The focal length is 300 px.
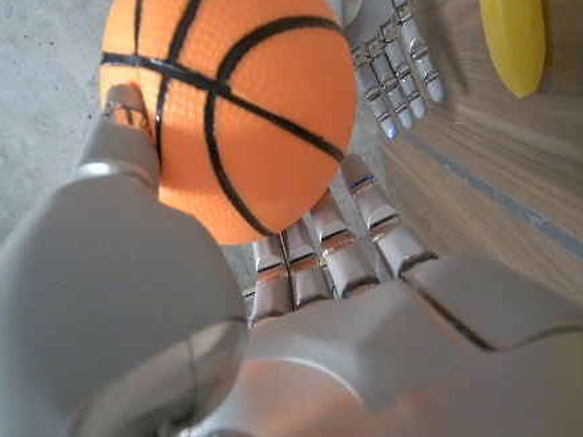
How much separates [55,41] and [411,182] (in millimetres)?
891

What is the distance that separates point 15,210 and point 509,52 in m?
1.199

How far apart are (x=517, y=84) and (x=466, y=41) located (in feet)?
0.376

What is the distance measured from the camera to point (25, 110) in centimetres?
75.1

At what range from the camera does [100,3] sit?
2.196ft

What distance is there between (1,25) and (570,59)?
104.5 centimetres

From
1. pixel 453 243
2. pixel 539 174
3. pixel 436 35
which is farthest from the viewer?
pixel 453 243

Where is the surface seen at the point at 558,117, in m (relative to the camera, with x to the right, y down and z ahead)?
(0.211, -0.073, 0.254)

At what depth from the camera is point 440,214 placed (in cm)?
55.3

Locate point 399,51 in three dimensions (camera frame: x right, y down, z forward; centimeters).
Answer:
(12.5, -18.2, 36.8)

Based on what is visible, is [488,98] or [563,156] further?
[488,98]

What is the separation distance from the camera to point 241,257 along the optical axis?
919mm

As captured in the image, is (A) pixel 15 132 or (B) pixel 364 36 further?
(A) pixel 15 132

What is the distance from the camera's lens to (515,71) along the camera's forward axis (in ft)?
0.822

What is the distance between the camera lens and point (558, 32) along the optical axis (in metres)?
0.234

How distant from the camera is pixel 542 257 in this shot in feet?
1.045

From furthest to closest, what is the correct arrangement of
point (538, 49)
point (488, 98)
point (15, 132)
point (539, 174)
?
point (15, 132)
point (488, 98)
point (539, 174)
point (538, 49)

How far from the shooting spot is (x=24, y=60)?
2.316 feet

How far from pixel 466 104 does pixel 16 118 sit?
1031mm

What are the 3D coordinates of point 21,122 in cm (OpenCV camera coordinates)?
(-73.1, -23.8, 76.2)

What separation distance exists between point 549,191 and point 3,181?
121.2 centimetres

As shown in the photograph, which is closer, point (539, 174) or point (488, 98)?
point (539, 174)

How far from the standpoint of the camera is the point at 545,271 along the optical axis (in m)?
0.320
